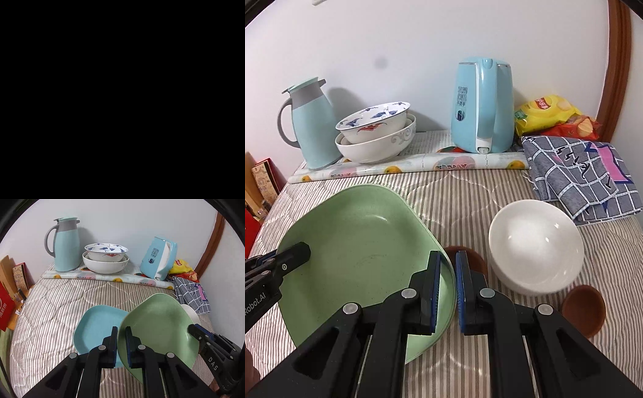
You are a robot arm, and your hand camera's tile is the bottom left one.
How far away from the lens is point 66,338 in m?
0.20

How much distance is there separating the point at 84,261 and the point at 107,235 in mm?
201

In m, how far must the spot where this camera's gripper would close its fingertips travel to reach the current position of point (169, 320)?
0.10

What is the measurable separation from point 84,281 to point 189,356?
38.3cm

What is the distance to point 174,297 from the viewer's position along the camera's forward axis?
1.257 ft

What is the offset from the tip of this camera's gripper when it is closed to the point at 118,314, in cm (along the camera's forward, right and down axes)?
(11.1, -0.6, -1.3)

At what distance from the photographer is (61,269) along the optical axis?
326 mm

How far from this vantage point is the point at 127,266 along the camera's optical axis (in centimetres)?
45.6

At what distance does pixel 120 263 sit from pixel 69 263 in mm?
218

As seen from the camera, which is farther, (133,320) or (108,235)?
(108,235)

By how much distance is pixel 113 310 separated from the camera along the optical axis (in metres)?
0.24

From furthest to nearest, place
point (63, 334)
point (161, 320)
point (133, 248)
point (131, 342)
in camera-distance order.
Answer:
point (133, 248)
point (63, 334)
point (161, 320)
point (131, 342)

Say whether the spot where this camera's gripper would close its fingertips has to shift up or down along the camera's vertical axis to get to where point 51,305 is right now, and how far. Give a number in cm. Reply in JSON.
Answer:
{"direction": "up", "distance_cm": 3.7}

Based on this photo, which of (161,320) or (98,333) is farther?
(98,333)

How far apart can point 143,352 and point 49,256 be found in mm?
623

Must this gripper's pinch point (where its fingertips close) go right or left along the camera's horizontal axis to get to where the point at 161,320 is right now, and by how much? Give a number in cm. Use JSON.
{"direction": "right", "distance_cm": 7.3}

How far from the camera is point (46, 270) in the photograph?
33.0 cm

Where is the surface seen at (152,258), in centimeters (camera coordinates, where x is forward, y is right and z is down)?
(35.8, 13.6, -20.3)

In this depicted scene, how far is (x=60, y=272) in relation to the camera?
321 millimetres

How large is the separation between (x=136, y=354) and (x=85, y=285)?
0.30m

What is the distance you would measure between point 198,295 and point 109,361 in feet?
1.76

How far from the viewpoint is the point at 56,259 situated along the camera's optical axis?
290 mm

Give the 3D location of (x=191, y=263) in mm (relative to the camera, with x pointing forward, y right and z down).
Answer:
(500, 518, -310)

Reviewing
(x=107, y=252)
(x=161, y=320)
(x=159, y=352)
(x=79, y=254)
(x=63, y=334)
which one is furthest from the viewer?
(x=79, y=254)

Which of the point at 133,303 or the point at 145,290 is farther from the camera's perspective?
the point at 145,290

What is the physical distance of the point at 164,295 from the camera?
0.15 meters

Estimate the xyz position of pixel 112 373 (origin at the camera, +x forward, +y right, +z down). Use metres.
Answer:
(0.172, -0.019, 0.152)
